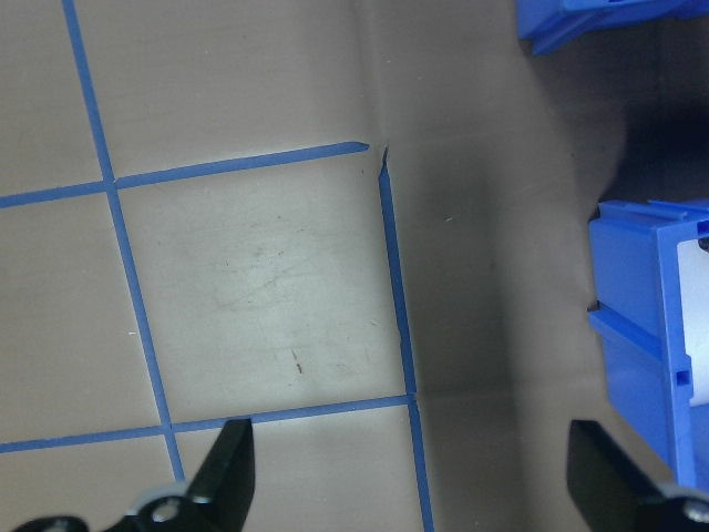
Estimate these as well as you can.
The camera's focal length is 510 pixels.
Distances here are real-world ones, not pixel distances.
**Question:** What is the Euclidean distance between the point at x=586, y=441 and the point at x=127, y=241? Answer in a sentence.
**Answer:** I'd say 43.6 cm.

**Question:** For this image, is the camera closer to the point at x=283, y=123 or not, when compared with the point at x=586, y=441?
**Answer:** no

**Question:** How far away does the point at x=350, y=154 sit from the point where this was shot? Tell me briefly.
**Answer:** Depth: 44.4 cm.

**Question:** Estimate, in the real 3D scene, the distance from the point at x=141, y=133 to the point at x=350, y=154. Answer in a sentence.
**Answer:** I'd say 18.3 cm.

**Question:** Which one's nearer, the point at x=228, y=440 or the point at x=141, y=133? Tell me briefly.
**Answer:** Should be the point at x=228, y=440.

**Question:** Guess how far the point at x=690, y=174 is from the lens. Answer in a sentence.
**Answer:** It's roughly 43.8 cm from the lens.

